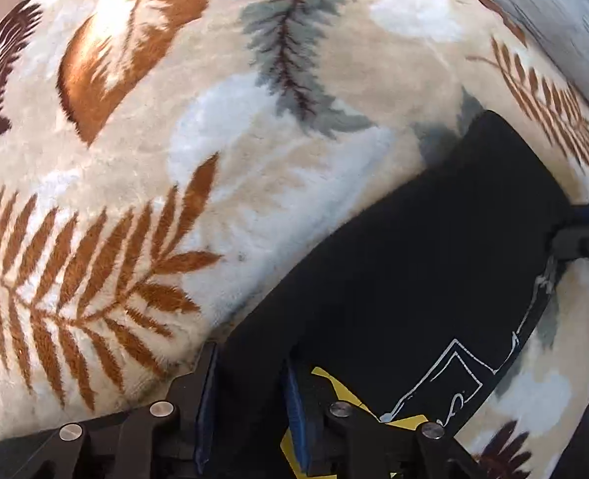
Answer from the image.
> Tell me which of the spot at (377, 114) and the spot at (413, 184) is more distant from the lens.
spot at (377, 114)
> The spot at (138, 272) or the spot at (207, 349): which one is farther away from the camera?
spot at (138, 272)
> Where along the depth axis is the spot at (429, 98), counting from the camera? Measure in inches. Roughly is fine. Leave out the unit.
6
> Compute the depth of the spot at (323, 191) in camera coordinates. Measure in inches. Roughly is fine. Leave out the unit.
5
> How far is the spot at (429, 98) to the spot at (207, 349)? Measure in inches. Roughly is fine. Leave out the unit.
7
